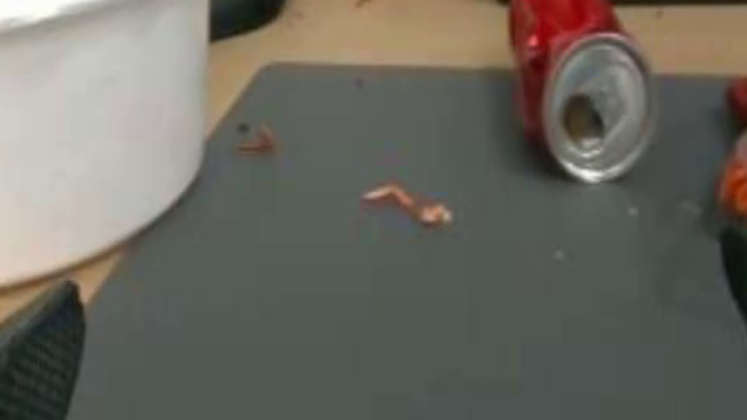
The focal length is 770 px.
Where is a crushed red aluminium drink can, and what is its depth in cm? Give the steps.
Pixel: (584, 75)
Opposite edges: (517, 76), (646, 62)
Apparent size = √((646 − 517)² + (76 − 62)²) = 130 px
True size ≈ 6.4 cm
Depth = focal length × true size ÷ apparent size = 770 × 6.4 ÷ 130 = 37.9 cm
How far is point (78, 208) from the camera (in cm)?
33.1
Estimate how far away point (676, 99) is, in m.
0.446
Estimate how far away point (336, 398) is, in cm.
26.3
